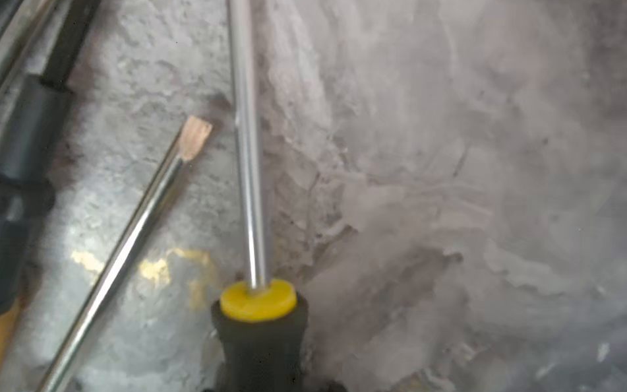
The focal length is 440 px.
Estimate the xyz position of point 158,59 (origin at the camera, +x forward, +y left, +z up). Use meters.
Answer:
(0.081, 0.030, 0.025)

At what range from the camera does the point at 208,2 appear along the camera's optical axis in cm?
7.9

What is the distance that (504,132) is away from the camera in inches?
3.50

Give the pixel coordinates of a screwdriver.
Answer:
[256, 342]

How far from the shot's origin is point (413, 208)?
0.301ft

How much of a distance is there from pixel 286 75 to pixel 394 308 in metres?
0.051

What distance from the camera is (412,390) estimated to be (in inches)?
4.03

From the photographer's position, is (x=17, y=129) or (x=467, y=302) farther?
(x=467, y=302)

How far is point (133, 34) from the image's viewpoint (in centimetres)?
7.9

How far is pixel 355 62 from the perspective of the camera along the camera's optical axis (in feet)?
0.274

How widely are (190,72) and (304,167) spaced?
0.093 ft

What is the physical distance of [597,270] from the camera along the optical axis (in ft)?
0.319

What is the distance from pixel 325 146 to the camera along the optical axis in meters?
0.087

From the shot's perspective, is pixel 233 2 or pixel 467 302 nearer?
pixel 233 2

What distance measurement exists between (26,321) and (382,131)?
8.6cm

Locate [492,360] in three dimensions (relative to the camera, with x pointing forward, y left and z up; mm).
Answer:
(101, -37, -32)

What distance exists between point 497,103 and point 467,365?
0.171 ft
